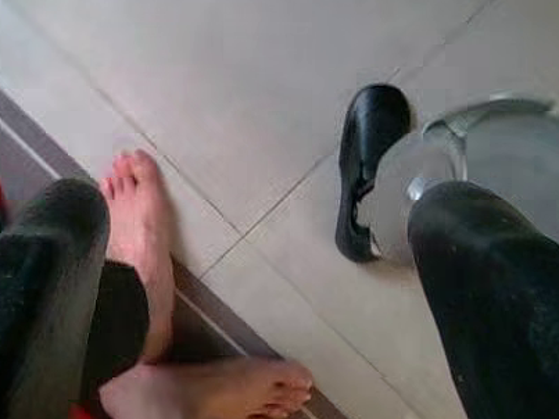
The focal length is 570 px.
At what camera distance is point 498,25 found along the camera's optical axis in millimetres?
621

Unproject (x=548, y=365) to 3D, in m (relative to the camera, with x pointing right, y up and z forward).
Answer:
(0.030, -0.017, 0.066)

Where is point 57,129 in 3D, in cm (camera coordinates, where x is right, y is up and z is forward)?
(-26.9, 9.7, 65.4)

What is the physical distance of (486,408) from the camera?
8.1cm

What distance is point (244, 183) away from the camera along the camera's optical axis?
661 mm

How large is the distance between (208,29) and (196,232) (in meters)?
0.238

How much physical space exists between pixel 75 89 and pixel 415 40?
1.298ft

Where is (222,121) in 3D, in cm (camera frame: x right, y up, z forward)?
(-6.7, 10.4, 64.8)

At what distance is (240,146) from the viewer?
0.653m

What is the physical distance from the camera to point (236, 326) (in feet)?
2.206

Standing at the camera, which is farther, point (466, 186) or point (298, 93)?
point (298, 93)

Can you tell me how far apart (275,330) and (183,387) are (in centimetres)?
15.2

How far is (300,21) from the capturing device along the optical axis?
2.038 ft

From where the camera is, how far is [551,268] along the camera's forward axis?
0.072 meters

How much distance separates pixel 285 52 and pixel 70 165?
0.293 m

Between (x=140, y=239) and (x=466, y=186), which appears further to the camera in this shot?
(x=140, y=239)

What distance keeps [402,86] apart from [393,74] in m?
0.018

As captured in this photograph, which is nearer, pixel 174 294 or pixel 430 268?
pixel 430 268

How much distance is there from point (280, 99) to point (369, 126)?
0.110 m

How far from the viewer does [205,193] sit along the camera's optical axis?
2.177 feet

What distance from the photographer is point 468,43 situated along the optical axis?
625 millimetres
